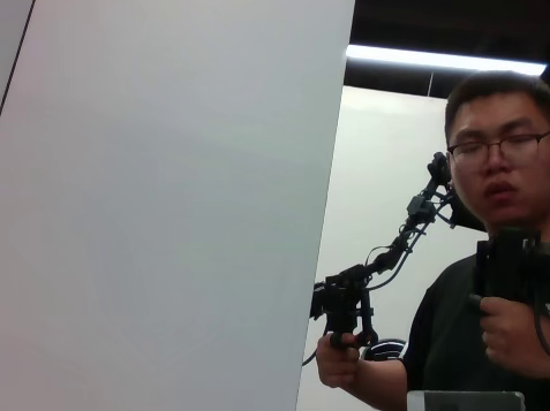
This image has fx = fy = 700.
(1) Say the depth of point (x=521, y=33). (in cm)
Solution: 382
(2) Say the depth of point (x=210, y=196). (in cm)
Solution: 83
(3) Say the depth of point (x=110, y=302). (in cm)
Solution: 79
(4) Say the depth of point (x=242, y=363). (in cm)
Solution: 78
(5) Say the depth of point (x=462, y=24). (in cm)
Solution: 388
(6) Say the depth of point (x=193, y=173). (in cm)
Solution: 84
